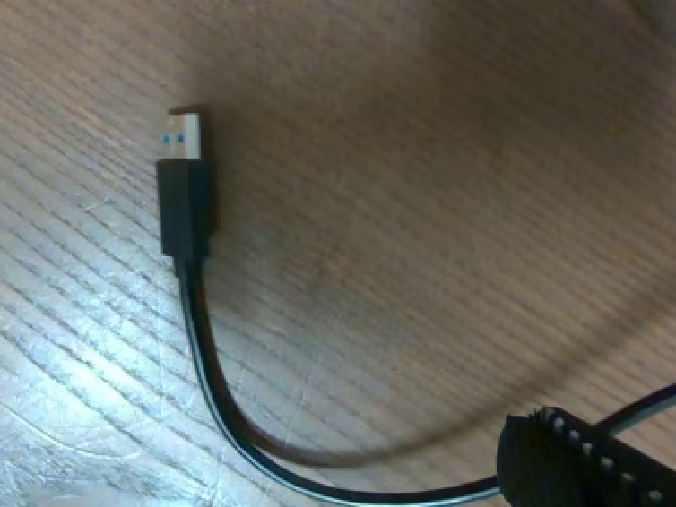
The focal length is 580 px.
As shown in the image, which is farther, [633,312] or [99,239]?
[633,312]

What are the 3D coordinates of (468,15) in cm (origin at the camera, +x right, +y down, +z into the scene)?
(3.6, -6.7, 16.7)

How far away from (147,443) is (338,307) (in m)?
0.072

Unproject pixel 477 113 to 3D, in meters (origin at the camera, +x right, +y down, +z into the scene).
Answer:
(0.039, -0.040, 0.171)

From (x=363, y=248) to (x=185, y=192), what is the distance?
0.177ft

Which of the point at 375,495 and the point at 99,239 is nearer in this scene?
the point at 99,239

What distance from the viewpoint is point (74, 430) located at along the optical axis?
0.172 m

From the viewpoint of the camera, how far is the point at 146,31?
157 millimetres

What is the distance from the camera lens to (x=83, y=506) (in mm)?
176

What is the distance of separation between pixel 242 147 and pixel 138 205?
0.114 ft

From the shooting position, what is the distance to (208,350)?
173 mm

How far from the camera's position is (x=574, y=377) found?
0.186 meters

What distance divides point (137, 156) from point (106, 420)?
0.267ft

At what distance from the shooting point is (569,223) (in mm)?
179

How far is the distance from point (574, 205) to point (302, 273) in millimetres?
81

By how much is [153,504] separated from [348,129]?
0.130m

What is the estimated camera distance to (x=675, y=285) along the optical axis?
0.607ft

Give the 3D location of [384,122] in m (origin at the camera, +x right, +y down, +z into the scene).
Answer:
(0.013, -0.037, 0.169)

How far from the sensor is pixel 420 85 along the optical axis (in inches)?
6.62

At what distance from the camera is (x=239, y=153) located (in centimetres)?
16.5
